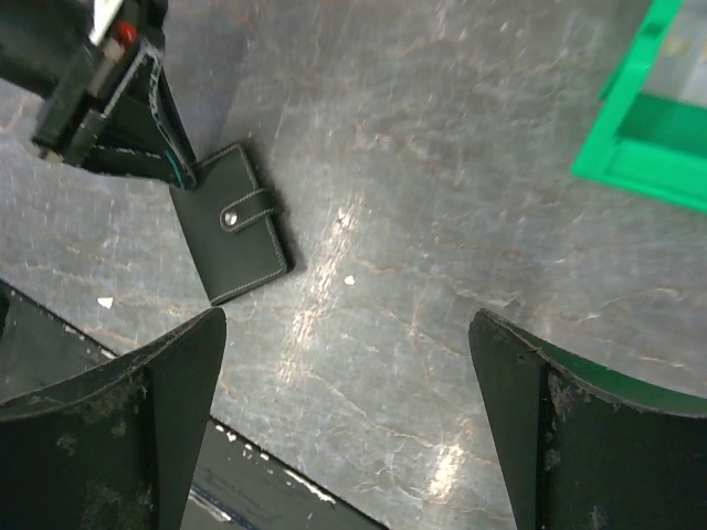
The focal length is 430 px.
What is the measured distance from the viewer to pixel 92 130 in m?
0.24

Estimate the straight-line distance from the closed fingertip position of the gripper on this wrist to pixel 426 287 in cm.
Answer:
15.4

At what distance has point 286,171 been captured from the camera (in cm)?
32.3

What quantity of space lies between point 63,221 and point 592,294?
43.5 centimetres

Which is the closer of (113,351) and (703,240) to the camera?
(703,240)

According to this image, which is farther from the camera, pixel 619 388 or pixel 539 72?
pixel 539 72

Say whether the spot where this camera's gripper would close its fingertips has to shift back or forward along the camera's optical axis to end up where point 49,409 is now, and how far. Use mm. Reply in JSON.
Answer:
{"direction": "back", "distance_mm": 80}

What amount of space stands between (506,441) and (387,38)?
0.899 feet

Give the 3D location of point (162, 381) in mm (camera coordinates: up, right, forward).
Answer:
(-27, -44, 100)

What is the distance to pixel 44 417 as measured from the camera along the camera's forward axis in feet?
0.21

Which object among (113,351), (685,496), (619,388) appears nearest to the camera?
(685,496)

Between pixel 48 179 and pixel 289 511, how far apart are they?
0.36 metres

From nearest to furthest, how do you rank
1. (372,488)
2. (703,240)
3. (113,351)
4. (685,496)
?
1. (685,496)
2. (703,240)
3. (372,488)
4. (113,351)

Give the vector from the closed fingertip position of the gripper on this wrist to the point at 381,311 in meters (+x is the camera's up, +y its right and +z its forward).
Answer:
(-0.014, 0.023, 0.154)

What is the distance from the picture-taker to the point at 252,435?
0.34m

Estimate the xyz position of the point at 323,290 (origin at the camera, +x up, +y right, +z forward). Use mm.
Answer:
(-18, -21, 317)

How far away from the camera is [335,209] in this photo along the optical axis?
312mm

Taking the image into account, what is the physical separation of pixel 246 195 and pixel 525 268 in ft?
0.64

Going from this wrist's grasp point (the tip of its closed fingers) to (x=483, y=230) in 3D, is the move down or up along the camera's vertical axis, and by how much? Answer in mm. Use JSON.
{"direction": "up", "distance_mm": 41}

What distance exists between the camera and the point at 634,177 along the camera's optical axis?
0.732ft

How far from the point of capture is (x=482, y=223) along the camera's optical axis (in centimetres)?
28.2

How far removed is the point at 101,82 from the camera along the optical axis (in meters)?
0.22

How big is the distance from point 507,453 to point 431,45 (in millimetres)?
263

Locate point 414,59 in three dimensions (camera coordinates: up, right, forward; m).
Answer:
(0.141, 0.043, 0.292)

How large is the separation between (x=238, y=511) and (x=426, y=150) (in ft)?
1.02

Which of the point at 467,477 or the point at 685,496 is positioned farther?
the point at 467,477

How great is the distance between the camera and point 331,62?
0.31 meters
